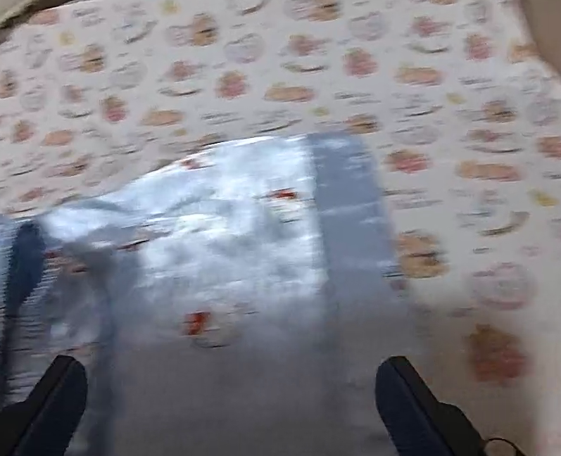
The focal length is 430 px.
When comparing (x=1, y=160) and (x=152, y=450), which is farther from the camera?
(x=1, y=160)

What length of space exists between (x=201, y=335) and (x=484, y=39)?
404mm

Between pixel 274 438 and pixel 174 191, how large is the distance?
0.175 m

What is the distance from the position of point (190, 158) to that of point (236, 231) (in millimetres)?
85

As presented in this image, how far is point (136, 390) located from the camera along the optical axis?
6.55 inches

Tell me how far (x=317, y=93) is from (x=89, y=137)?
0.239m

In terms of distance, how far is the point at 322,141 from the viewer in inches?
11.19

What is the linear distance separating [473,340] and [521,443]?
0.172 ft

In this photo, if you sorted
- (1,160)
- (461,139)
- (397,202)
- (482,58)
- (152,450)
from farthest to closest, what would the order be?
(1,160) > (482,58) > (461,139) > (397,202) > (152,450)

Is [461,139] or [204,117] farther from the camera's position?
[204,117]

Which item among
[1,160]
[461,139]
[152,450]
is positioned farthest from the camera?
[1,160]

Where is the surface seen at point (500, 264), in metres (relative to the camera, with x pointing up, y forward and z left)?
(-0.018, 0.208, -0.117)

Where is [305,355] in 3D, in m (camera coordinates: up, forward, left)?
(-0.052, 0.173, -0.011)

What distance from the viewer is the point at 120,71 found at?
1.423 ft

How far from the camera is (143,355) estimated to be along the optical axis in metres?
0.177

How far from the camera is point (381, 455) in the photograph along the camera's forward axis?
136 millimetres

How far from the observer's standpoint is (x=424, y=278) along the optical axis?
0.208m

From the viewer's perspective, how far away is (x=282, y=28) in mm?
415

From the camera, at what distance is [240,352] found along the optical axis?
0.582 ft

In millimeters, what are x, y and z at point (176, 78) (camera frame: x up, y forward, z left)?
(160, 433, 108)

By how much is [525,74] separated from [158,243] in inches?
14.84

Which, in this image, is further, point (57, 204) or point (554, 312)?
point (57, 204)

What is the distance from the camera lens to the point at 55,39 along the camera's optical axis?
0.424 metres
